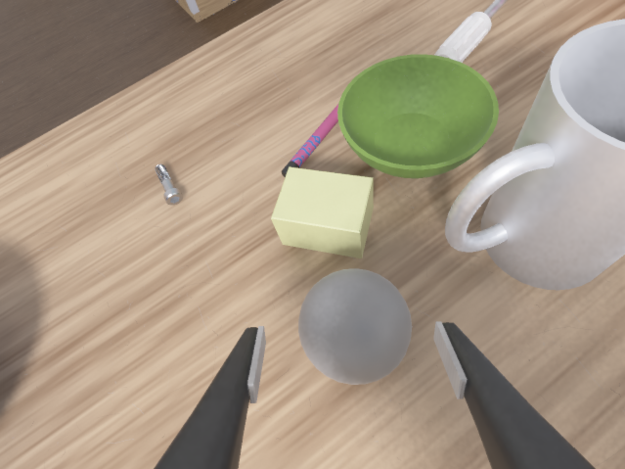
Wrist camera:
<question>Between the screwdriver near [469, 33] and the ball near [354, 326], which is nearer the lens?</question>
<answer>Looks like the ball.</answer>
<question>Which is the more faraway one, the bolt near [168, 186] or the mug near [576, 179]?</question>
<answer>The bolt.</answer>
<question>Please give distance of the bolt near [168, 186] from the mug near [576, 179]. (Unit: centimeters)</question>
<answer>The distance is about 24.5 cm.</answer>
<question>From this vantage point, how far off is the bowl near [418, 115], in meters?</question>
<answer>0.294 m from the camera.</answer>
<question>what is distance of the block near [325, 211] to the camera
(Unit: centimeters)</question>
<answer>About 22.9 cm from the camera.</answer>
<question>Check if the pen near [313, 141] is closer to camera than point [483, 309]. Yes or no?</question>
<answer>no</answer>
